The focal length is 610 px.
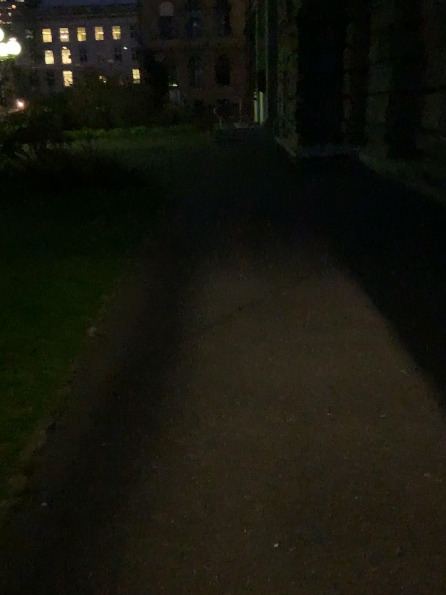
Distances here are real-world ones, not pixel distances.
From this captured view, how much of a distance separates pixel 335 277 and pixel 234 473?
2661 millimetres

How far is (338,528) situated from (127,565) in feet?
2.31

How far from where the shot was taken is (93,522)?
2.14 meters

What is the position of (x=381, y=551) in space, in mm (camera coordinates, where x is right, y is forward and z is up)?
(502, 1968, -804)

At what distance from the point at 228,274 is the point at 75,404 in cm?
222

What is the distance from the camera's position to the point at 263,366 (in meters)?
3.28

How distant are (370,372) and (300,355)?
15.8 inches

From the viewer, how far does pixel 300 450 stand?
2513 mm

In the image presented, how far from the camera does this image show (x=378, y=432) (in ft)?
8.60

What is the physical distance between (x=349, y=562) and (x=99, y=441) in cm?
119

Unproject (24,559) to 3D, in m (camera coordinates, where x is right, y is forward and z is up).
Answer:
(-0.65, 1.98, -0.85)

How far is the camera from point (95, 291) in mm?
4602

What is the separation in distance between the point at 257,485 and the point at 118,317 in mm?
2024

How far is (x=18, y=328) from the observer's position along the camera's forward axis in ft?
12.7

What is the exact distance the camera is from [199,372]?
128 inches

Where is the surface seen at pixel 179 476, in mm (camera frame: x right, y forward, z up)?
(-168, 2374, -692)

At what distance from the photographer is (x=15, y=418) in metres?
2.82

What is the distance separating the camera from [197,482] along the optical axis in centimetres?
233
